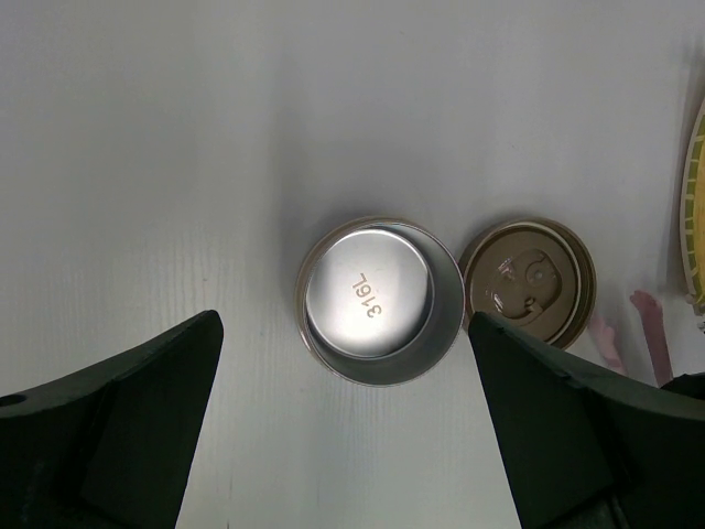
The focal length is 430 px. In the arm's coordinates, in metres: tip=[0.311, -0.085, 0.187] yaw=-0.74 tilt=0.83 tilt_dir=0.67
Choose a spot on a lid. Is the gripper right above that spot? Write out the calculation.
Lid: at (527, 269)
Going straight down, the gripper lands at: (309, 282)
Gap right in the picture ~ 0.173 m
Gap up in the picture ~ 0.012 m
Picture right, in the arm's axes = (cos(yaw), sin(yaw)) = (cos(-0.74), sin(-0.74)) = (0.738, -0.674)
Picture up, in the arm's axes = (-sin(yaw), cos(yaw)) = (0.674, 0.738)
Move = gap right * picture right + gap up * picture up = 0.173 * (0.738, -0.674) + 0.012 * (0.674, 0.738) = (0.136, -0.108) m
New position = tip + move = (0.311, -0.085) + (0.136, -0.108) = (0.447, -0.193) m
Distance to move = sqrt(0.136**2 + (-0.108)**2) = 0.174 m
Lined up (within 0.02 m)? 0.174 >= 0.02, so no
